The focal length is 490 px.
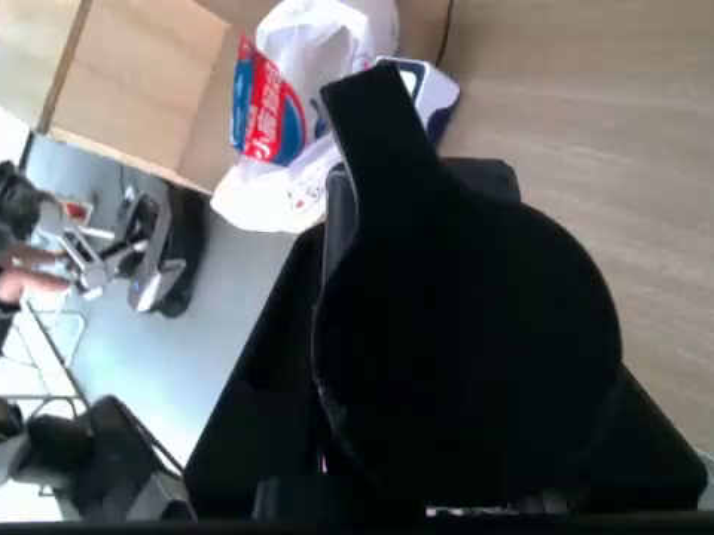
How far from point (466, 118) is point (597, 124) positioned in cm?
14.5

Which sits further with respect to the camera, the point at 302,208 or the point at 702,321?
the point at 302,208

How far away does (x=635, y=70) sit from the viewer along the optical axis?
0.43 metres

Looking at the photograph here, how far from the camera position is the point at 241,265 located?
2009mm

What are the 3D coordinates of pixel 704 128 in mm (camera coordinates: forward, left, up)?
(380, -276, 111)

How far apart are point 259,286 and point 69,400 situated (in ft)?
5.64

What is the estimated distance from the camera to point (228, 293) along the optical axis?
6.648 ft

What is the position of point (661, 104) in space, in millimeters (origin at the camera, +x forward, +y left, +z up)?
(406, -258, 138)

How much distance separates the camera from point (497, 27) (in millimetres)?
540

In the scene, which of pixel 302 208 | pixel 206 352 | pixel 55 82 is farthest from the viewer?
pixel 206 352

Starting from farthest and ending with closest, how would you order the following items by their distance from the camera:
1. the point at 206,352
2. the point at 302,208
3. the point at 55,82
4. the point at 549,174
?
the point at 206,352, the point at 55,82, the point at 302,208, the point at 549,174

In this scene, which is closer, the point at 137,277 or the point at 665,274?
the point at 665,274

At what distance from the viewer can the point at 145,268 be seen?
2.11m

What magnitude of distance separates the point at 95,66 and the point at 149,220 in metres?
1.43

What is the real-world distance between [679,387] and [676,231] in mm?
120

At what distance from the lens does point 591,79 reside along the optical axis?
453 mm

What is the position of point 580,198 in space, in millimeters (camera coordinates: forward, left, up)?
(434, -202, 62)

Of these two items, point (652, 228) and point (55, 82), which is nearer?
point (652, 228)

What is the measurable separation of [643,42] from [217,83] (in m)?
0.78

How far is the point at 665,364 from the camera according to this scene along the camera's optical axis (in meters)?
0.36

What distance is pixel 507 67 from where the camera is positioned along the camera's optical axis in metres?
0.52

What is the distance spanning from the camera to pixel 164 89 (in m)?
0.96

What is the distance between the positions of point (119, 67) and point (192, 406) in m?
1.48
